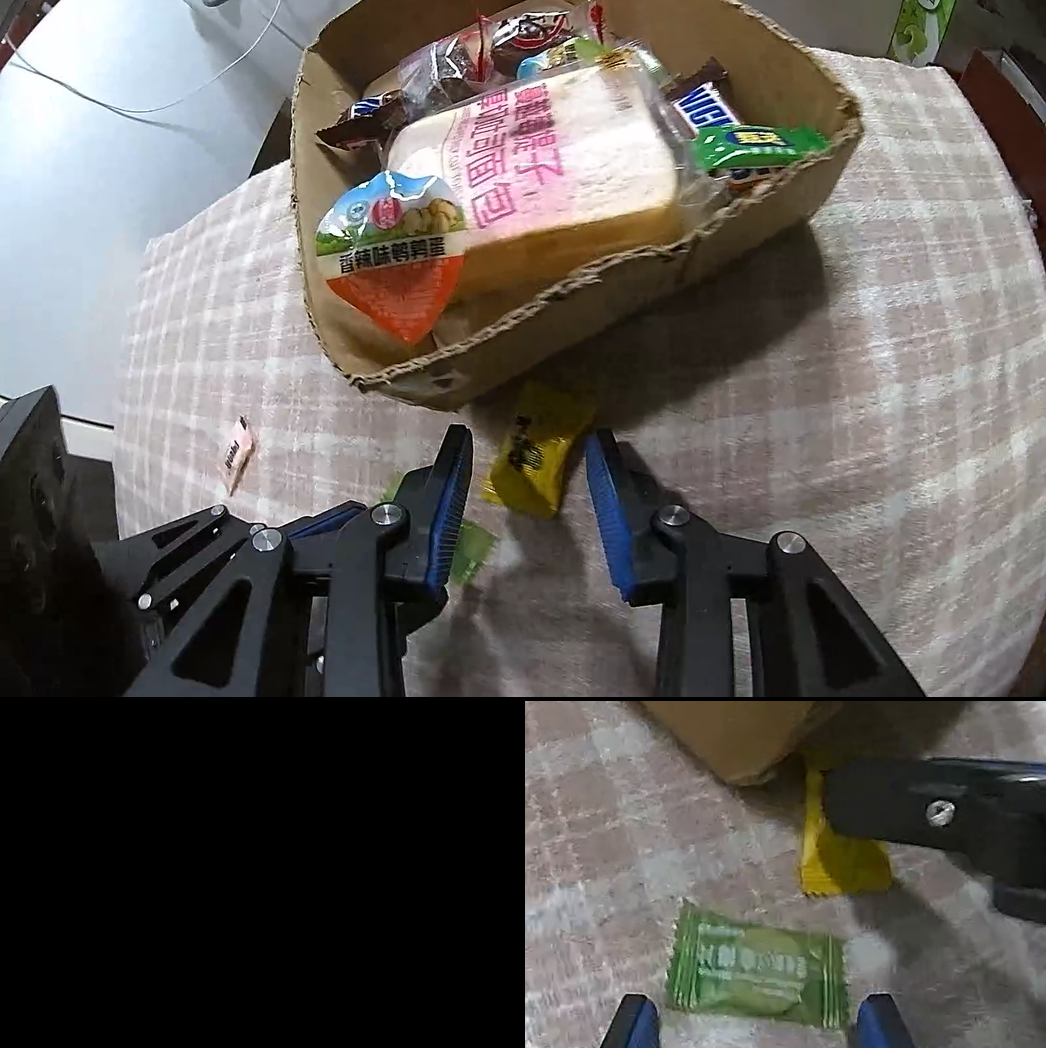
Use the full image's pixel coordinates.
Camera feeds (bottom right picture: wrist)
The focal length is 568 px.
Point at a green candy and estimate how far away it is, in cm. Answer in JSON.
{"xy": [757, 977], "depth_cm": 13.7}
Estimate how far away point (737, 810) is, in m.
0.152
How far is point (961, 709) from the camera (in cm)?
20.1
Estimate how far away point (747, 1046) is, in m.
0.130
